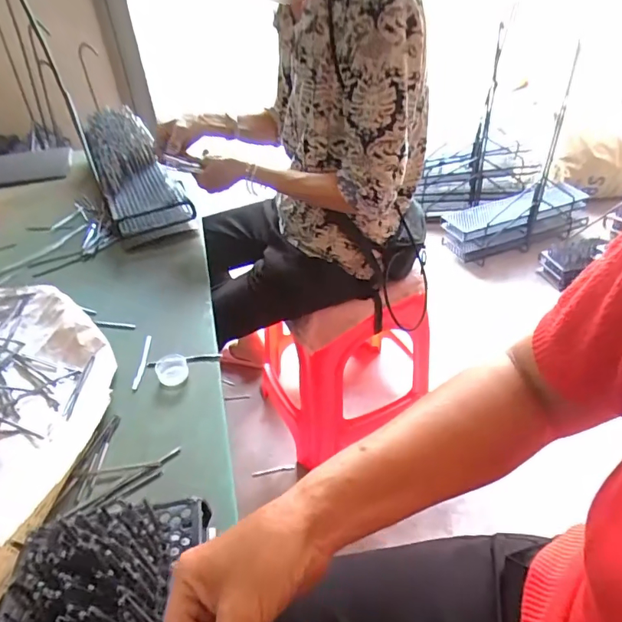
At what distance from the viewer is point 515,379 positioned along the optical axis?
0.351 meters

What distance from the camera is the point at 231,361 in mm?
1511

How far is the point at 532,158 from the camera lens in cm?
227.8

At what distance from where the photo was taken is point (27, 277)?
85.4 centimetres

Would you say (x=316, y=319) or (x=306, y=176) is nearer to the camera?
(x=306, y=176)

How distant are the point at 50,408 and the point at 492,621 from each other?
1.764 ft

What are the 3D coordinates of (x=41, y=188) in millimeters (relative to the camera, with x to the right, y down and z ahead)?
(-688, -314, 1208)

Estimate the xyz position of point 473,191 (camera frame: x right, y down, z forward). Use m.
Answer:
(0.783, -0.579, 2.283)

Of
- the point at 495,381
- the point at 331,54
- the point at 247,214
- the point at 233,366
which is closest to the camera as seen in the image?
the point at 495,381

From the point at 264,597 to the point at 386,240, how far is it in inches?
28.78

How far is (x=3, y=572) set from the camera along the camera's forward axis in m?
0.409

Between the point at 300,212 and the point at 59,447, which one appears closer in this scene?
the point at 59,447

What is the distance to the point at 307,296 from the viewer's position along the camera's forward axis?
0.933 meters

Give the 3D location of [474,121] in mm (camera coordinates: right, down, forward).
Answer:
(714, -828, 2064)

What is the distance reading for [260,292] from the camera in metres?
0.928

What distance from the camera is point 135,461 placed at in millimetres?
536

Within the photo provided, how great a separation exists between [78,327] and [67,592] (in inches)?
17.39

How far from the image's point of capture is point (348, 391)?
1.424 meters

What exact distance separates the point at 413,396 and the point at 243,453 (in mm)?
471

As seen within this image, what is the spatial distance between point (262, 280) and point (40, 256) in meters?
0.442

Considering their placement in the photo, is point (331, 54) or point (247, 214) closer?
point (331, 54)

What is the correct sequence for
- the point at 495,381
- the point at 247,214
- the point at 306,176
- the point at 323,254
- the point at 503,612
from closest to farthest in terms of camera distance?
the point at 495,381 < the point at 503,612 < the point at 306,176 < the point at 323,254 < the point at 247,214

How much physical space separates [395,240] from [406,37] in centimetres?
35.7
